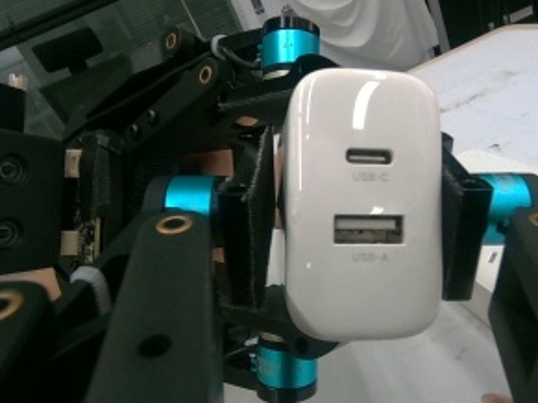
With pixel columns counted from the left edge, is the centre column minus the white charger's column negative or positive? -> negative
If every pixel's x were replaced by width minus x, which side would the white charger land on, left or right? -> left
